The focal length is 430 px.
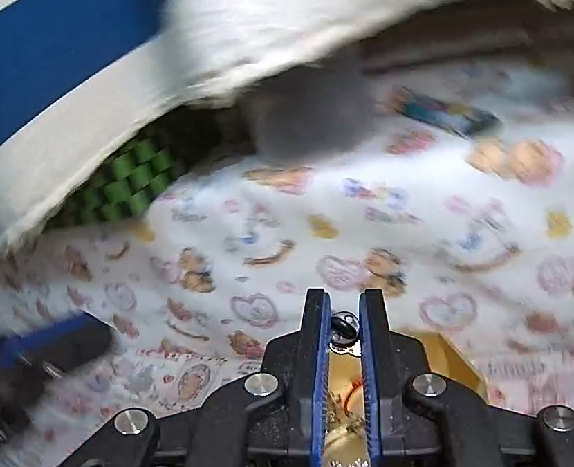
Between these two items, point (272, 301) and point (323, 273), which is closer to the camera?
point (323, 273)

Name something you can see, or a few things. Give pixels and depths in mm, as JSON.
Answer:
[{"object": "green block", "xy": [136, 180], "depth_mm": 262}]

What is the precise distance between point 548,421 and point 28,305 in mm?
517

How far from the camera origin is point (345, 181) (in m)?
0.22

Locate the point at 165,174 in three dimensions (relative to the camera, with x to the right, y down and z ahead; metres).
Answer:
(-0.086, -0.040, 0.289)

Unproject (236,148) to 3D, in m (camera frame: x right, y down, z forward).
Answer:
(-0.039, -0.064, 0.316)

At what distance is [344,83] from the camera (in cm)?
22.6

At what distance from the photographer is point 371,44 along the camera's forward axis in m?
0.29

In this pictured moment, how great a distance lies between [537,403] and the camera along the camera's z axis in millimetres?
201

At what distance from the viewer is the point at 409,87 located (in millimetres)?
279

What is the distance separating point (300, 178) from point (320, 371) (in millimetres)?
153

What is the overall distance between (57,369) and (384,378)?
142 mm

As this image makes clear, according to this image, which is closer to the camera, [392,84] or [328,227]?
[328,227]

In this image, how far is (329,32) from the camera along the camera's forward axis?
16.2cm

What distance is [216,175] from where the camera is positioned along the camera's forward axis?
270 mm

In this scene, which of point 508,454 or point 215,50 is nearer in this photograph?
point 508,454

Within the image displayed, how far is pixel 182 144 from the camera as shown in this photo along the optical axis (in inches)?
12.09

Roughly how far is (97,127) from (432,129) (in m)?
0.19
